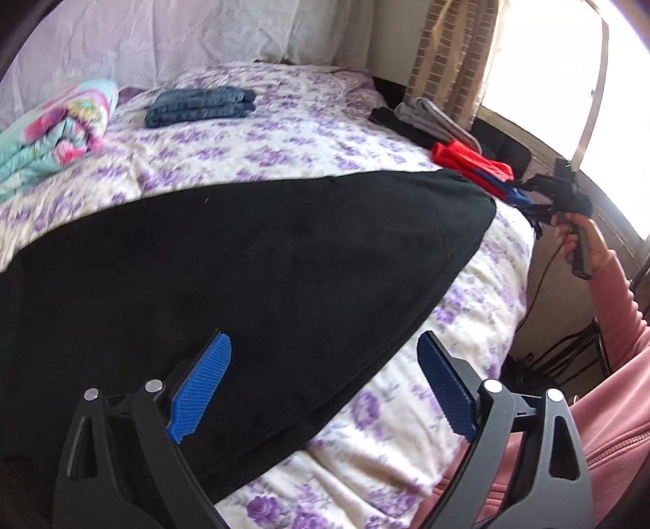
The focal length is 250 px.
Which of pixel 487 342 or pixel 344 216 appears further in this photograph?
pixel 344 216

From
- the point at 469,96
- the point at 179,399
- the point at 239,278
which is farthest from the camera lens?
the point at 469,96

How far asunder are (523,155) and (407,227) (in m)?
0.90

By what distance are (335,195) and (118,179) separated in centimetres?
27.2

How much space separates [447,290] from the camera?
0.20 m

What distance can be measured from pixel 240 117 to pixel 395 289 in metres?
0.51

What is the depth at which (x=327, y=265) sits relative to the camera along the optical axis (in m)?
0.19

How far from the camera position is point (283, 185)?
0.847 feet

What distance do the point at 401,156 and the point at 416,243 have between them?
0.34 meters

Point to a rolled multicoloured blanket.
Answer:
(53, 130)

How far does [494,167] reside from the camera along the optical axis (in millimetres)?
508

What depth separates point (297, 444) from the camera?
9.7cm

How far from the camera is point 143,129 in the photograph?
363 millimetres

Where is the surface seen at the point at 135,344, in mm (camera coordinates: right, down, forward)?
(-105, 44, 106)

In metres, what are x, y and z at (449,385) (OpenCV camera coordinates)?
(0.046, 0.043, 0.074)

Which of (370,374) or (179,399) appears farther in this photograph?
(370,374)

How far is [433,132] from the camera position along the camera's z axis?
1.945 ft

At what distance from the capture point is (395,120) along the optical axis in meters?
0.66
